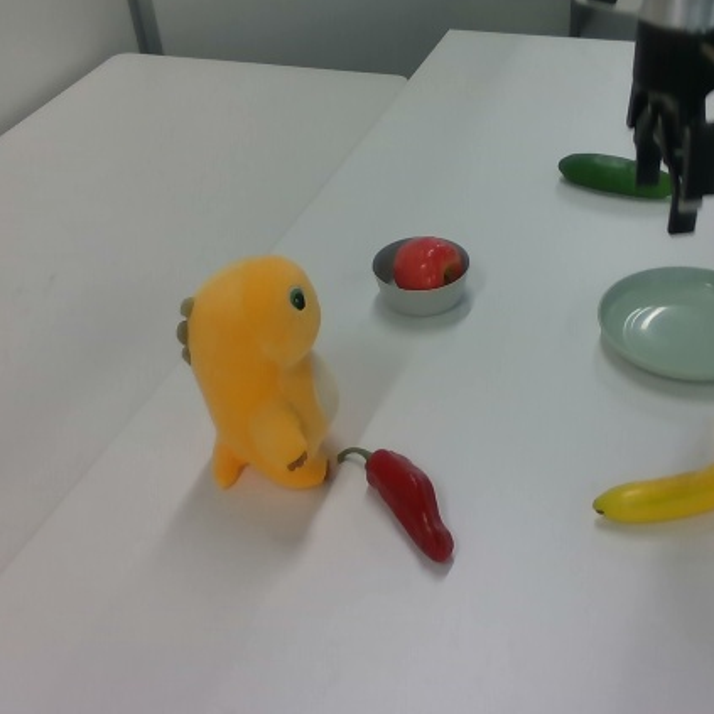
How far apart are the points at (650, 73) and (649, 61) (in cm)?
0.9
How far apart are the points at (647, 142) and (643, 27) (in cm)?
12.9
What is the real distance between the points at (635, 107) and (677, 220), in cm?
12.5
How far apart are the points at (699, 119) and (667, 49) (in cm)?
6.1
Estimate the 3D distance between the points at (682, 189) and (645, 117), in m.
0.086
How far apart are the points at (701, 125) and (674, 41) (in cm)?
6.7
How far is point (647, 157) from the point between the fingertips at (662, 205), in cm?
5.0
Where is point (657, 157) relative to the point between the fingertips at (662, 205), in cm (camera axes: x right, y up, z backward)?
0.2, 4.4, -2.3
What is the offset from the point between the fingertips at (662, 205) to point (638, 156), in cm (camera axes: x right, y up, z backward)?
-1.6, 4.6, -2.0
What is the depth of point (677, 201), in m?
0.837
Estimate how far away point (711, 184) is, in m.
0.804
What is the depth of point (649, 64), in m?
0.802
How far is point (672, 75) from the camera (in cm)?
79.3
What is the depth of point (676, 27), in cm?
77.9
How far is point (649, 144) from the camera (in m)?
0.911
